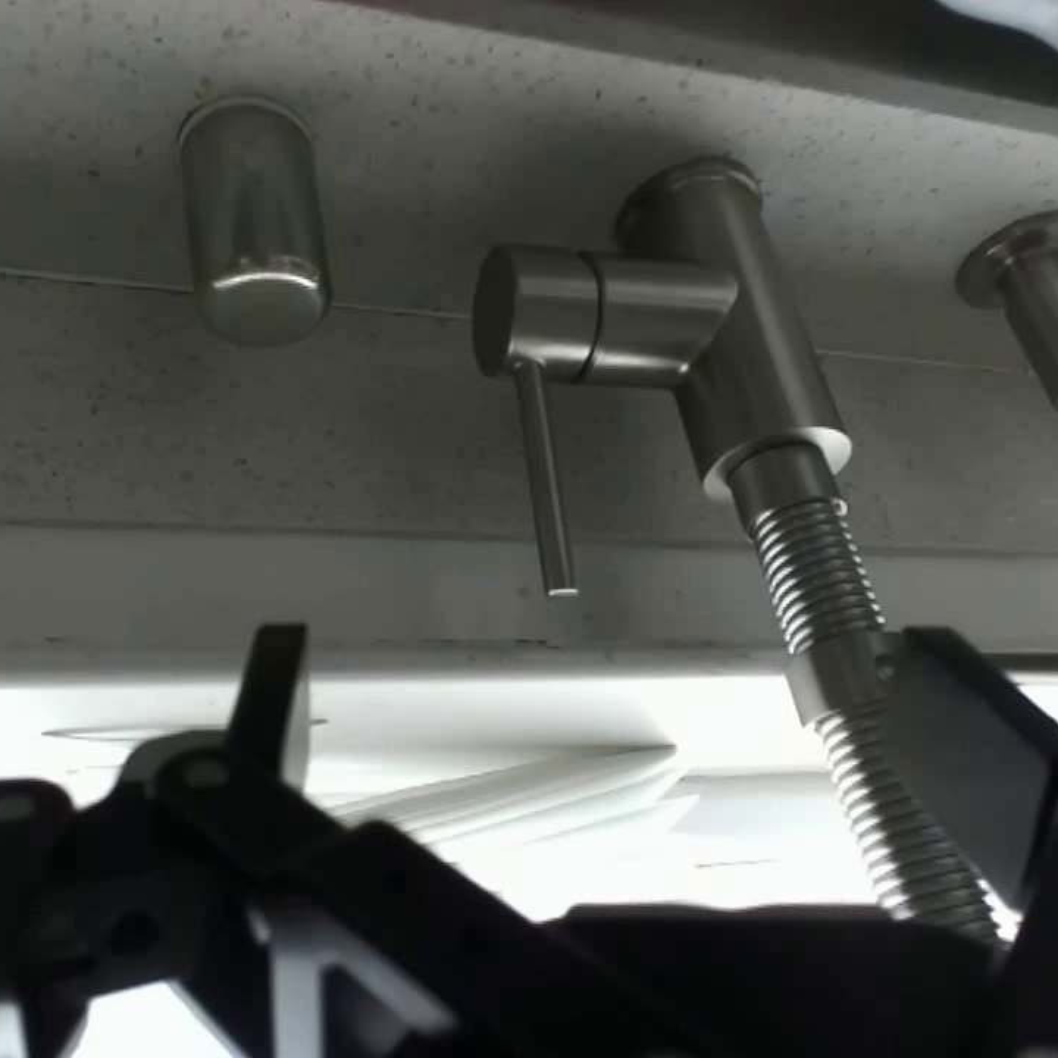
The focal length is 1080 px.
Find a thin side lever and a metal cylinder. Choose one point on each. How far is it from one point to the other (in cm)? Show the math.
Thin side lever: pixel (544, 479), depth ≈ 33.5 cm
Metal cylinder: pixel (253, 219), depth ≈ 32.5 cm
Offset in the image plane ≈ 11.8 cm
Depth offset = 33.5 − 32.5 = 1.0 cm
Distance = √(offset in the image plane² + depth offset²) = √(11.8² + 1.0²) = 11.8 cm
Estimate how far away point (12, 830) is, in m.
0.102
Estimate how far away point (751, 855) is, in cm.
45.7
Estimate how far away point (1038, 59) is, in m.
0.407
